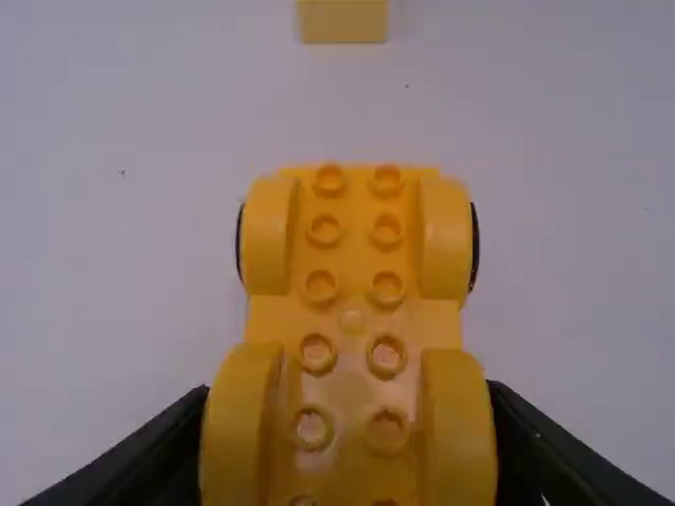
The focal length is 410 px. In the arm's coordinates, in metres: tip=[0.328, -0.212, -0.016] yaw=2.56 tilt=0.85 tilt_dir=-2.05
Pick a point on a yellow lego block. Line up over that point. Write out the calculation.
Yellow lego block: at (324, 20)
Spot straight below the gripper: (348, 406)
Error right in the image ≈ -0.009 m
Error up in the image ≈ 0.133 m
Image right, in the arm's axes = (cos(yaw), sin(yaw)) = (cos(2.56), sin(2.56)) = (-0.836, 0.549)
Image up, in the arm's axes = (-sin(yaw), cos(yaw)) = (-0.549, -0.836)
Move = error right × image right + error up × image up = -0.009 × (-0.836, 0.549) + 0.133 × (-0.549, -0.836) = (-0.065, -0.116) m
New position = tip + move = (0.328, -0.212) + (-0.065, -0.116) = (0.263, -0.328) m
Length of the move = √((-0.065)² + (-0.116)²) = 0.133 m
Already lined up (within 0.02 m)? 0.133 ≥ 0.02, so no
